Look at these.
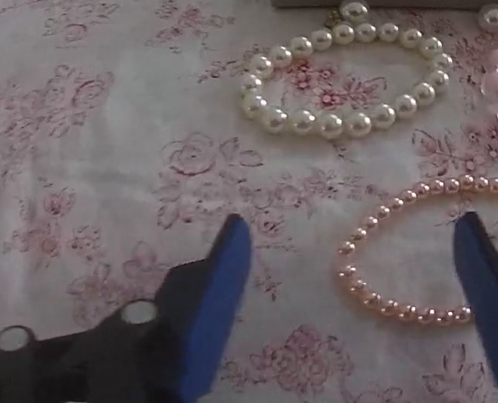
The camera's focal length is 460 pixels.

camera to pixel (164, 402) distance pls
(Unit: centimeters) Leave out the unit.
7.2
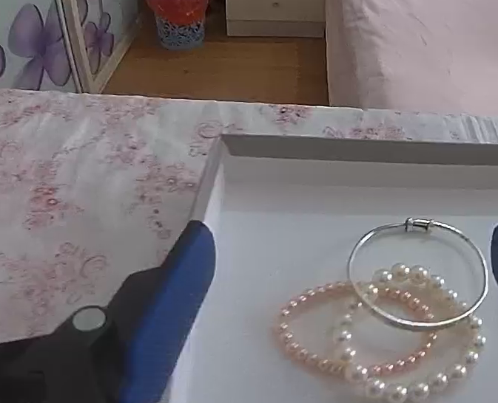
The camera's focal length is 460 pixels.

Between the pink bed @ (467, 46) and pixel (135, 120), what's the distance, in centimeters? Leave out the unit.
92.9
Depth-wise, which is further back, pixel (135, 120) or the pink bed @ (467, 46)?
pink bed @ (467, 46)
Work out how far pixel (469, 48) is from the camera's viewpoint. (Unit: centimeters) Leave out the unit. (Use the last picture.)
94.5
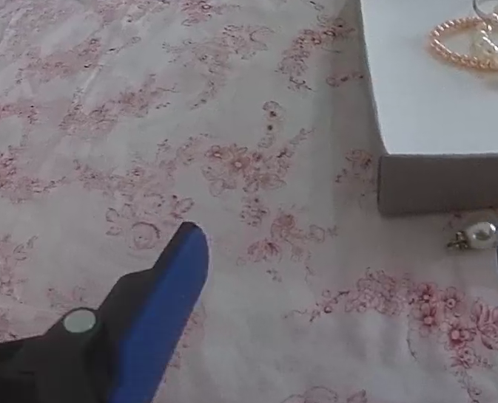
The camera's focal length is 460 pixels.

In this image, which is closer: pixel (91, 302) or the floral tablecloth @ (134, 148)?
pixel (91, 302)
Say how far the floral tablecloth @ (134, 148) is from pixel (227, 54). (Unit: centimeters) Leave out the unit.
8.0
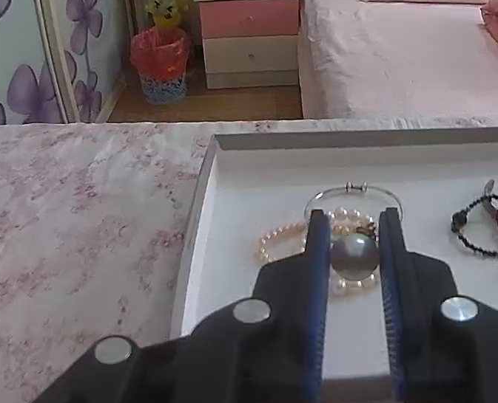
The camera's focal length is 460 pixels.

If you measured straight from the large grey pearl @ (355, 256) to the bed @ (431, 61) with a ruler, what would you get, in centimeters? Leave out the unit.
124.0
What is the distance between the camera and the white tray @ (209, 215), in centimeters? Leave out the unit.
32.8
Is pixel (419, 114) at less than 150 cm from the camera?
yes
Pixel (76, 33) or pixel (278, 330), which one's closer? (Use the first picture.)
pixel (278, 330)
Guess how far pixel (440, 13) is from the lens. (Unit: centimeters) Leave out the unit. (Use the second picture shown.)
107.4
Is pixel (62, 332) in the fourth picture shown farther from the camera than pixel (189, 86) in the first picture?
yes
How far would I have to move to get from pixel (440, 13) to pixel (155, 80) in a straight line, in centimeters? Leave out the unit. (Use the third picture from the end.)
106.4
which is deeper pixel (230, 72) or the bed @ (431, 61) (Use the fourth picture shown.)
pixel (230, 72)
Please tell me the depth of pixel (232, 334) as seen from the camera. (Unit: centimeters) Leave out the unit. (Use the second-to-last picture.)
15.5
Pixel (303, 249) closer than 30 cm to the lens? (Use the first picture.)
yes
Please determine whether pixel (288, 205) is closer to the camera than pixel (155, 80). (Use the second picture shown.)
yes
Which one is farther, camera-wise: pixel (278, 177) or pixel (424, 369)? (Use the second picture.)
pixel (278, 177)
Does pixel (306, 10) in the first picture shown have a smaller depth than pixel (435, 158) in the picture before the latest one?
no
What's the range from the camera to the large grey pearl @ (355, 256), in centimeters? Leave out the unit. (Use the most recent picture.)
12.0
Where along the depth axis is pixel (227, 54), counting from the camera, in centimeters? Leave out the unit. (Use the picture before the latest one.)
25.2
